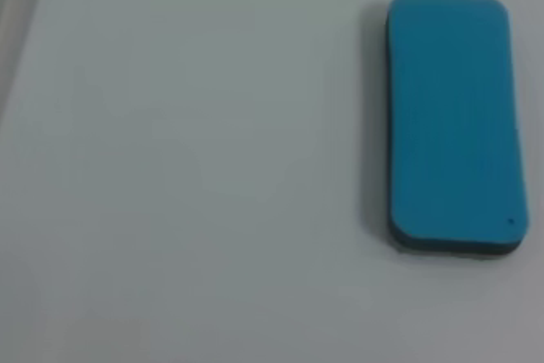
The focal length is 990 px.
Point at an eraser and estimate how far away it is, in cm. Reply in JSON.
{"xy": [456, 174], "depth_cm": 35.4}
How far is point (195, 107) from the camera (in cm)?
38.0
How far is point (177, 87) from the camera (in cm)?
38.4
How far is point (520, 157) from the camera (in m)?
0.361
